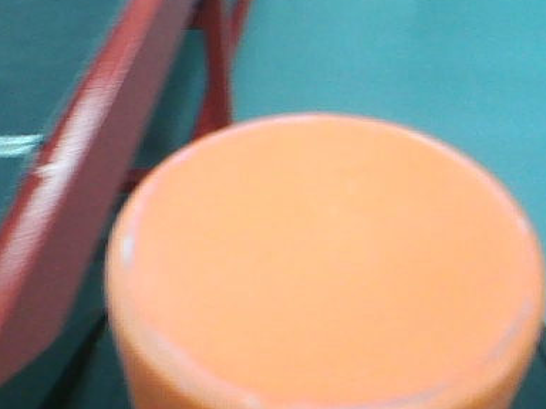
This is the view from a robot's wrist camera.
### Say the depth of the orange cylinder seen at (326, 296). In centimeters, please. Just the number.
7.9

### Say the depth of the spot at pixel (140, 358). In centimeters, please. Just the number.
7.7

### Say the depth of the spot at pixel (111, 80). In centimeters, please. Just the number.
68.6

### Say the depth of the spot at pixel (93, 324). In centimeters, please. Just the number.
10.8

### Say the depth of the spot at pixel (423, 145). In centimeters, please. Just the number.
9.7

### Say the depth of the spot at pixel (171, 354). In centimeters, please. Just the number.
7.5

